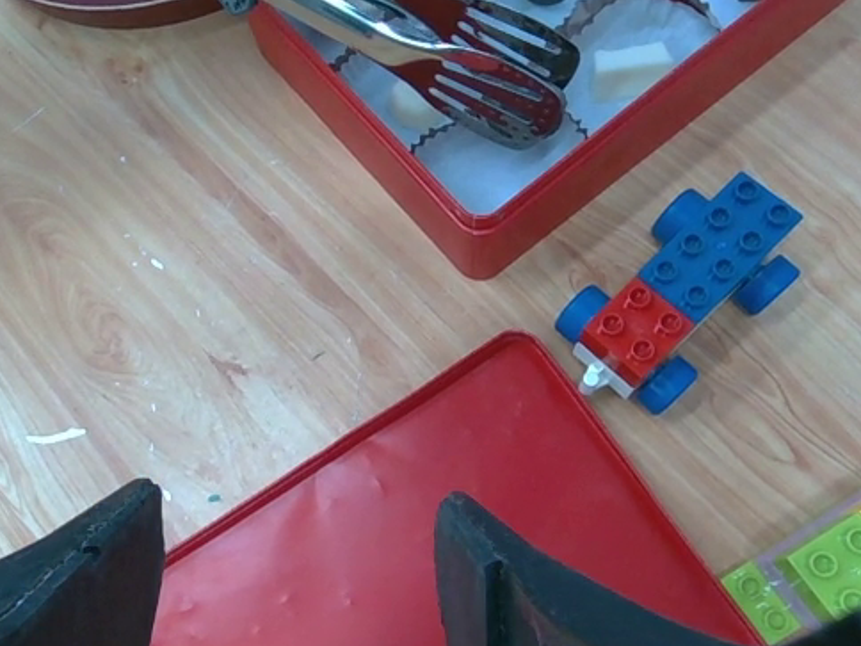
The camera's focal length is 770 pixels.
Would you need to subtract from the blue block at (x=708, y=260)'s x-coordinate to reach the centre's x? yes
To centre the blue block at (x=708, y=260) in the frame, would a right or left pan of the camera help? right
